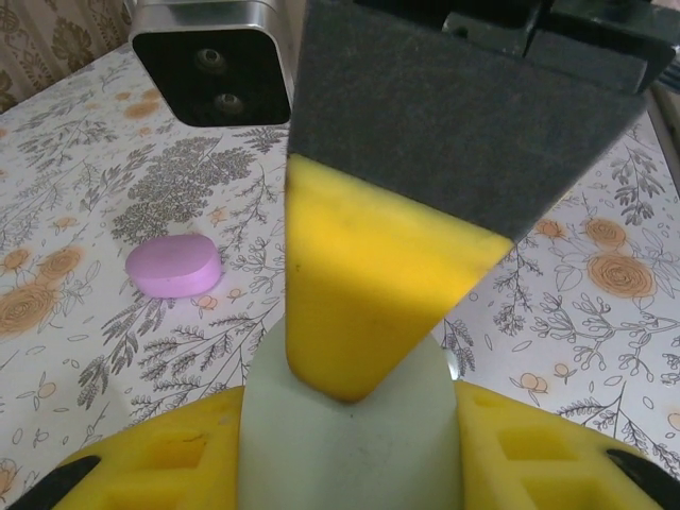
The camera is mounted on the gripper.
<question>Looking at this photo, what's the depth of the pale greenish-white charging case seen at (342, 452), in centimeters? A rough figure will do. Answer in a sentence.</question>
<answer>The image puts the pale greenish-white charging case seen at (342, 452) at a depth of 7 centimeters.</answer>
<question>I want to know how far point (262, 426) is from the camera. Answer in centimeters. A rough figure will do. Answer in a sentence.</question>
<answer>The estimated depth of point (262, 426) from the camera is 7 centimeters.</answer>
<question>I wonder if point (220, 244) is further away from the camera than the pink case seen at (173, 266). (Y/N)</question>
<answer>Y</answer>
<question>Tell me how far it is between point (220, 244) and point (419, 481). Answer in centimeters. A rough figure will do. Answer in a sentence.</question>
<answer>Measured in 3D, the distance from point (220, 244) to point (419, 481) is 27 centimeters.</answer>
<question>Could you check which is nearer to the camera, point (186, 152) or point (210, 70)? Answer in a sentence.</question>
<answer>Looking at point (186, 152) and point (210, 70), what sits nearer the lens is point (210, 70).</answer>
